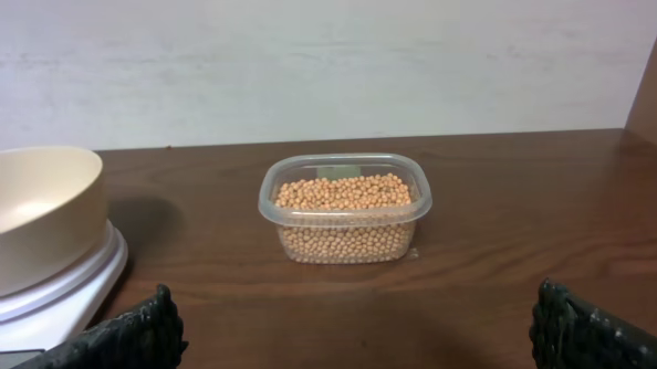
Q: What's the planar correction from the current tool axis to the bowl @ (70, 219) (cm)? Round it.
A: 21 centimeters to the left; 6 centimeters down
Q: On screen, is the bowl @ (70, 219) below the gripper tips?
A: Nope
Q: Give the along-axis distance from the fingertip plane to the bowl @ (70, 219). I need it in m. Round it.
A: 0.16 meters
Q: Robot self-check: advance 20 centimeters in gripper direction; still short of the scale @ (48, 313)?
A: Nope
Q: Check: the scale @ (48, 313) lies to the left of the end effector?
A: Yep
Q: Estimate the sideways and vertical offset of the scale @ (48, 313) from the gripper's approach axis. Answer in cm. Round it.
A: 24 centimeters to the left; 13 centimeters down
